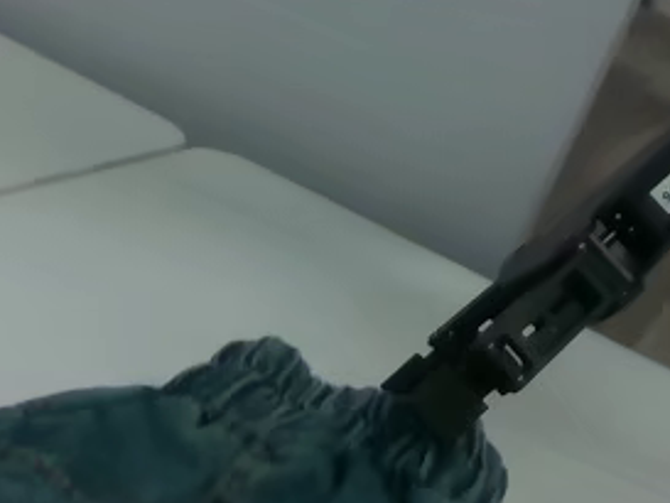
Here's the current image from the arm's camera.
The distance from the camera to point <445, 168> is 840 mm.
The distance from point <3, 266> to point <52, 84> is 267 mm.
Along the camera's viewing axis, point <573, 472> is 620 mm out.
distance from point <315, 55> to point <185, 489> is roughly 438 mm
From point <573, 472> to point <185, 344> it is 167 mm.
